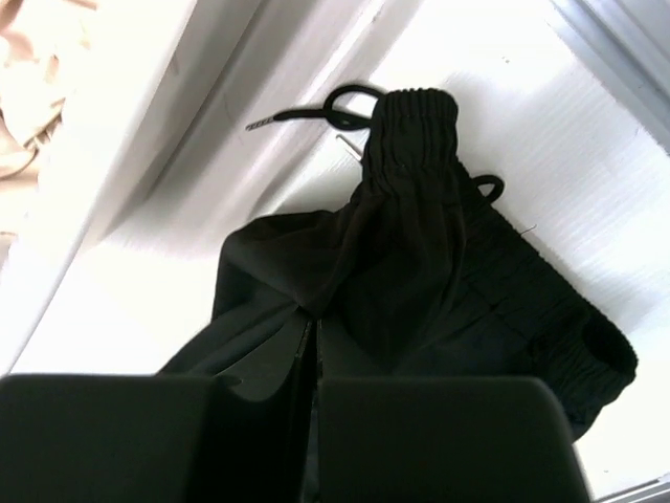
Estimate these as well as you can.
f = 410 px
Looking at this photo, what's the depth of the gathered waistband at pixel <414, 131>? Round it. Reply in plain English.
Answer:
From the viewpoint of this photo, the gathered waistband at pixel <414, 131> is 0.17 m away.
